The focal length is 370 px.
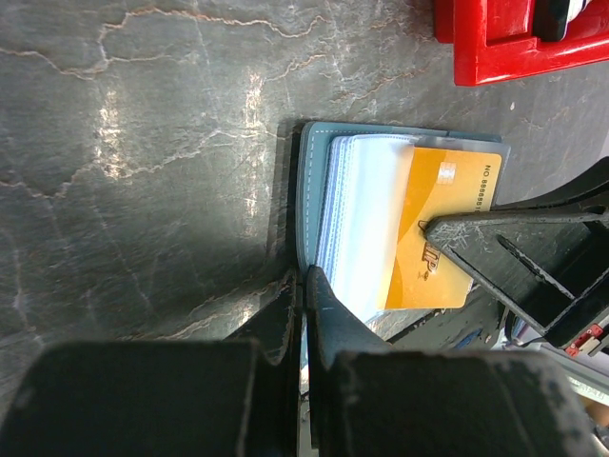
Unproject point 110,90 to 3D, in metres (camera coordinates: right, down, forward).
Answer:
(-0.047, -0.033, 0.088)

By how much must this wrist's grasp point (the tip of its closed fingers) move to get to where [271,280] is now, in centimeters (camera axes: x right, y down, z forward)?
(-1.3, 0.0, -0.3)

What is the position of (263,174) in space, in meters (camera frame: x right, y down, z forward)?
(-0.016, -0.019, 0.127)

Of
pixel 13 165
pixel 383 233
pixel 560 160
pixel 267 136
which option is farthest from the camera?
pixel 560 160

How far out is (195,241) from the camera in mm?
117

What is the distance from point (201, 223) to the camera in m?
0.116

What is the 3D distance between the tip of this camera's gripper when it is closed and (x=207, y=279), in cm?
4.1

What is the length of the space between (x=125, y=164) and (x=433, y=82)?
0.499 ft

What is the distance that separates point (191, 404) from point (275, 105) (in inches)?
4.21

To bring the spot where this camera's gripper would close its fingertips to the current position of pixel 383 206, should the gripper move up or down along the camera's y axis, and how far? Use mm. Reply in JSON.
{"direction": "up", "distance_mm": 30}

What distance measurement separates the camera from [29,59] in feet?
0.249

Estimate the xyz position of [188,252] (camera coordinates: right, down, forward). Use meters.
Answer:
(-0.038, 0.007, 0.116)

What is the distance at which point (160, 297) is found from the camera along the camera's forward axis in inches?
4.49

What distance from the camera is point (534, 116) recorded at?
31.2 centimetres

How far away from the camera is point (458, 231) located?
0.184 metres

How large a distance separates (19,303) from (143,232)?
0.106 ft

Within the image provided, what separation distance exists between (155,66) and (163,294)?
0.214ft

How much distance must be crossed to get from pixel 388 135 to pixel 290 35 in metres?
0.059

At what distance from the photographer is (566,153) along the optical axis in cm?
43.5

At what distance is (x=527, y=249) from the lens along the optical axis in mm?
188

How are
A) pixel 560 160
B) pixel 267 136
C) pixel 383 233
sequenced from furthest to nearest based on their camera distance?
pixel 560 160 → pixel 383 233 → pixel 267 136

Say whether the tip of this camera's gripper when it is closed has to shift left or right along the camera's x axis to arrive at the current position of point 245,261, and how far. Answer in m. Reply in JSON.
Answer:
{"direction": "left", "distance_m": 0.021}

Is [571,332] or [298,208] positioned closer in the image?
[298,208]

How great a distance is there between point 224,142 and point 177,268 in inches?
1.64

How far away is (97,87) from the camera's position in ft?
0.281

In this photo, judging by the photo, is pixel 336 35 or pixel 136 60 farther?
pixel 336 35
